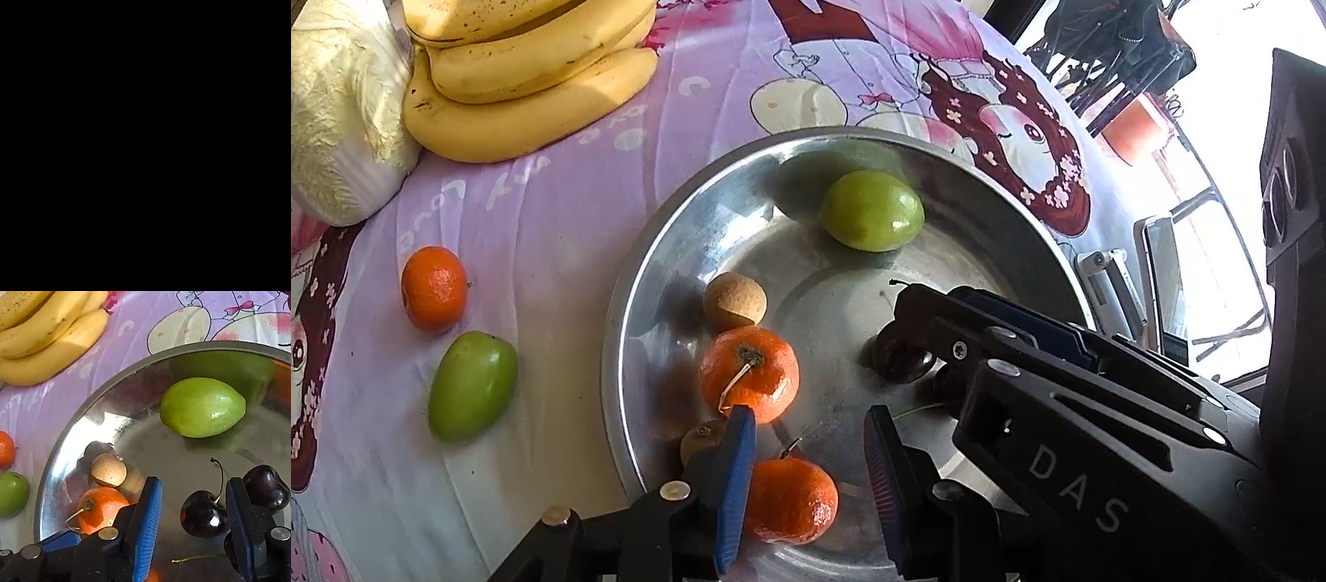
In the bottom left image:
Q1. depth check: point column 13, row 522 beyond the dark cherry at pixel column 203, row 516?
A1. Yes.

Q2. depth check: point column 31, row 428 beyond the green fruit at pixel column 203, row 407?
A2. Yes.

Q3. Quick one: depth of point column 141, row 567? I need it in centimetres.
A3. 7.8 centimetres.

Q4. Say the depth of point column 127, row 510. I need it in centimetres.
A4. 10.4 centimetres.

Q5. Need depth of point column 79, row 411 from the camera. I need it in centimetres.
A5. 19.6 centimetres.

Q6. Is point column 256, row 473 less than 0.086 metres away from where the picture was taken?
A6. No.

